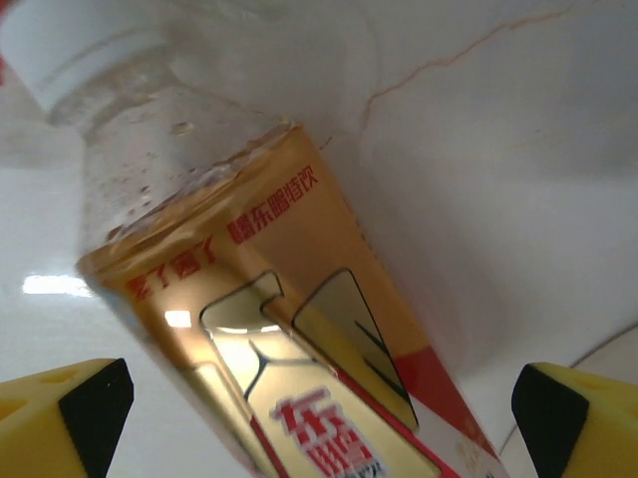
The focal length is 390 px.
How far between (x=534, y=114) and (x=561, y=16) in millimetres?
28

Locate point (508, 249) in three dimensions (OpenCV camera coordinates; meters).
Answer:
(0.072, 0.004, 0.146)

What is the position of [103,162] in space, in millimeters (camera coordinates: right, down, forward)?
(-69, -25, 126)

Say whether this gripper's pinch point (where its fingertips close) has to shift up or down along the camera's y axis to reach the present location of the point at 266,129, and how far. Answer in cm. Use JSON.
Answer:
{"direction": "up", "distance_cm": 6.9}

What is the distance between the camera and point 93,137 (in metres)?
0.123

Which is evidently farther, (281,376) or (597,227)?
(597,227)

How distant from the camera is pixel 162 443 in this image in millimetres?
176

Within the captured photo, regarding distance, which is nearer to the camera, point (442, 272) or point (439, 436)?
point (439, 436)

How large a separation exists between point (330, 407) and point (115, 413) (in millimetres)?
49

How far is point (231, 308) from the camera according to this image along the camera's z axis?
7.7 centimetres

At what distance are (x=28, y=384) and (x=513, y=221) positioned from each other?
0.148 metres

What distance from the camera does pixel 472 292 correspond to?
0.153 meters

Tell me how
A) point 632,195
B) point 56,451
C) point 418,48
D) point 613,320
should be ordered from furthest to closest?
point 613,320 > point 632,195 > point 418,48 > point 56,451

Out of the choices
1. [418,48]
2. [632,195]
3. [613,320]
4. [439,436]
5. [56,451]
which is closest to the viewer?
[56,451]

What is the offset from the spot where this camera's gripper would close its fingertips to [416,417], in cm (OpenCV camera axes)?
(2.3, 1.0, 0.0)

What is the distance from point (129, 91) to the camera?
11.8 centimetres

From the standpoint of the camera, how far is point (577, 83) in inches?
4.89

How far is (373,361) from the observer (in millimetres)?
89

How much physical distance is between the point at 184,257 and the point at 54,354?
0.120m

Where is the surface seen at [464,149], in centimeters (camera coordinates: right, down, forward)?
(4.9, -3.0, 13.1)

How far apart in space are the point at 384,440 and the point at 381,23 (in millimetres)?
113

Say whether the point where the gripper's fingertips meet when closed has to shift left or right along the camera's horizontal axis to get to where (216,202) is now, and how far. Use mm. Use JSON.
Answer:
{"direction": "left", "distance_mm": 21}

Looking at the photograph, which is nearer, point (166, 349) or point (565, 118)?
point (166, 349)

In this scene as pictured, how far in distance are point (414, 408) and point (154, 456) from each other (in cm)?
14.3

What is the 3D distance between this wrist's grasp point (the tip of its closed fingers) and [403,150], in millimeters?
77

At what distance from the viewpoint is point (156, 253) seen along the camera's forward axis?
0.244 ft

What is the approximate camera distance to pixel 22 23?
0.360 ft
